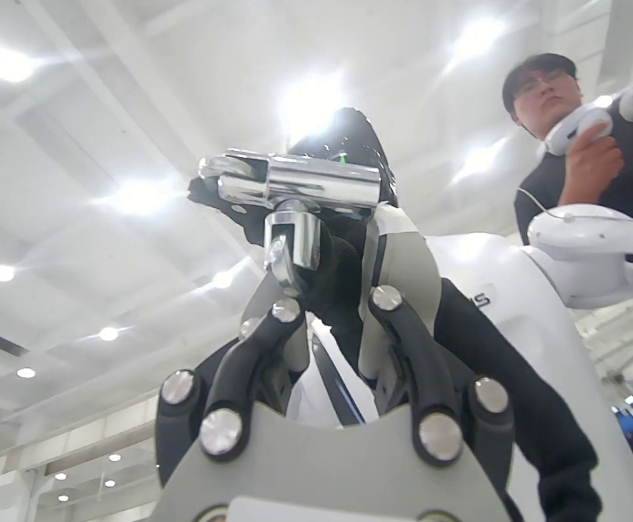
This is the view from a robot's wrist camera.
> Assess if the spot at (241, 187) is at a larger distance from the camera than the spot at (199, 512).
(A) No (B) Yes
B
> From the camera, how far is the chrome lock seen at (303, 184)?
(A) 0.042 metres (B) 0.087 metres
B
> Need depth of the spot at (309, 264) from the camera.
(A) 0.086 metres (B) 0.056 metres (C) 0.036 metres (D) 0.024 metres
A
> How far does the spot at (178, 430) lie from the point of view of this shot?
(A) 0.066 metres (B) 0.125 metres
A
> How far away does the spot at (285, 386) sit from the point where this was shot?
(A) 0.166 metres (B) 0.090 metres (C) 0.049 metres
B
